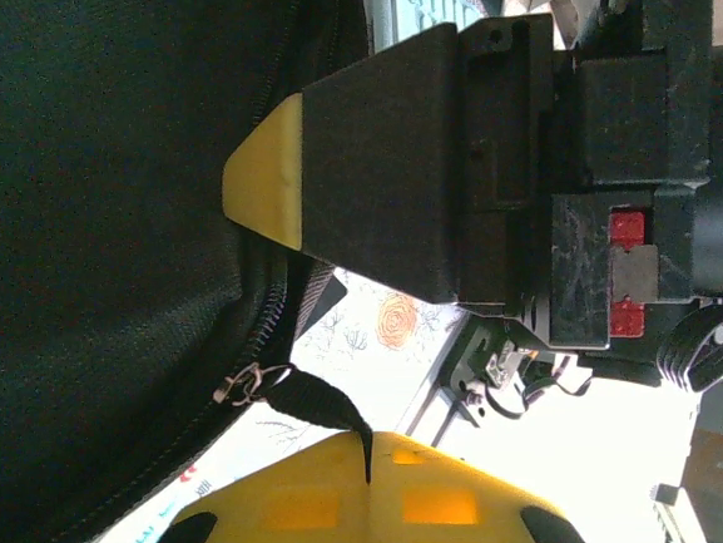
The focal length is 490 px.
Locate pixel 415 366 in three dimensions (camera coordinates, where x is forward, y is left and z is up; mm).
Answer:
(342, -38, -67)

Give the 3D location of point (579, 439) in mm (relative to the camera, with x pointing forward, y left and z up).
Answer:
(515, -232, -178)

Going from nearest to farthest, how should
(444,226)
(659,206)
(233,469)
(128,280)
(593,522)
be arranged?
(659,206) < (444,226) < (128,280) < (233,469) < (593,522)

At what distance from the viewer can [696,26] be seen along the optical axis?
0.232ft

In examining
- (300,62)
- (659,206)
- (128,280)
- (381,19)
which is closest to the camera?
(659,206)

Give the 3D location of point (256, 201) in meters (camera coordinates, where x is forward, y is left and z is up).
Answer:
(0.117, 0.025, 0.017)

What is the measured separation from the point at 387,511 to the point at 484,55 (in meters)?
0.09

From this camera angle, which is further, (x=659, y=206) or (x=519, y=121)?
(x=519, y=121)

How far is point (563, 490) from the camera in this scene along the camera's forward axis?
492mm

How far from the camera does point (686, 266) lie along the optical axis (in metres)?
0.07

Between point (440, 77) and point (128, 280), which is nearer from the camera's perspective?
point (440, 77)

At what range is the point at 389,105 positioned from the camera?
10.2cm

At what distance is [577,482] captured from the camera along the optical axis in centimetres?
51.3

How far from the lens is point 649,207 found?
0.251 ft

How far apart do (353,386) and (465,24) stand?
0.26m

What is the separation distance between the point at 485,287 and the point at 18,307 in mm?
104

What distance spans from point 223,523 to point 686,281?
0.248ft

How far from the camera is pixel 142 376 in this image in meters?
0.12

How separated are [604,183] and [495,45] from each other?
0.151 feet

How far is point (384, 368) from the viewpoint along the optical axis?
321mm

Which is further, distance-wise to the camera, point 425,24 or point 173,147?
point 425,24

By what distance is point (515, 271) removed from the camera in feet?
0.33
